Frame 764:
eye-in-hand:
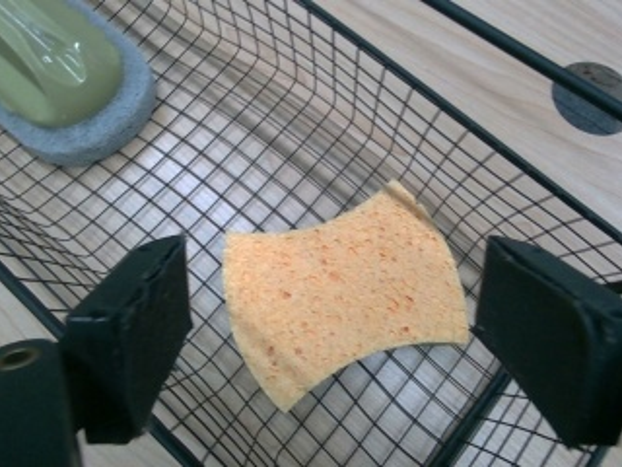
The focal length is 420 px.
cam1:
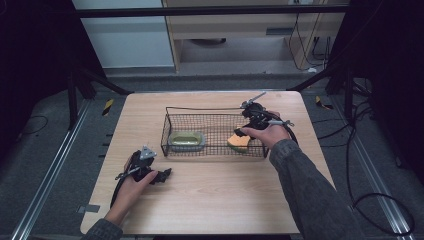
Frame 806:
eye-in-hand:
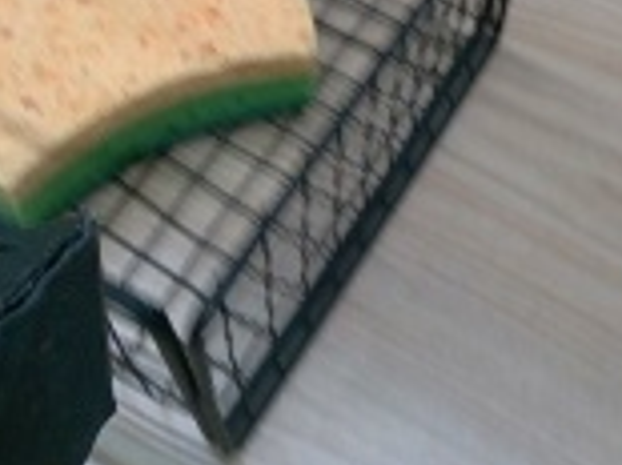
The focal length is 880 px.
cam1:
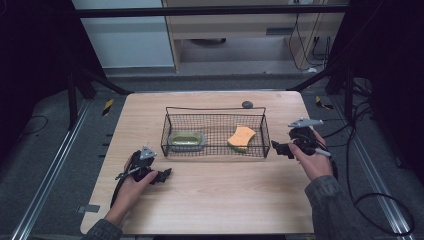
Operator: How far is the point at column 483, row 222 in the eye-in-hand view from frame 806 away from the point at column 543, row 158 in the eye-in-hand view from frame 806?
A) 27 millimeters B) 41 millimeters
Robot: A
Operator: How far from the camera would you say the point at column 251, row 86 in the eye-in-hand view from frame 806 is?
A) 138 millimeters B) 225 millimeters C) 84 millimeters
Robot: B
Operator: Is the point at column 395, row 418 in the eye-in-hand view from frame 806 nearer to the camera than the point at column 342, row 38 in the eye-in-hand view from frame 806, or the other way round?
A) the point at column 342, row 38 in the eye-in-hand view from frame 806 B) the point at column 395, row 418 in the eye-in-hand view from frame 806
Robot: B
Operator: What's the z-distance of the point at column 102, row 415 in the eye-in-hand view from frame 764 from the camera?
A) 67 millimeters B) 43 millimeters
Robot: A
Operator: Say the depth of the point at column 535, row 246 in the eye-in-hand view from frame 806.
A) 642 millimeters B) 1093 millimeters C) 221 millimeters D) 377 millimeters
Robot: C
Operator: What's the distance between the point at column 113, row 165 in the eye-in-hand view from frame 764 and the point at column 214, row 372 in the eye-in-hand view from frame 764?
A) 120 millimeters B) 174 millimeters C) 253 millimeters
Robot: A
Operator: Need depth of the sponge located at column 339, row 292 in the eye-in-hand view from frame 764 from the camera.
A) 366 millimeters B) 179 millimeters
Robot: B
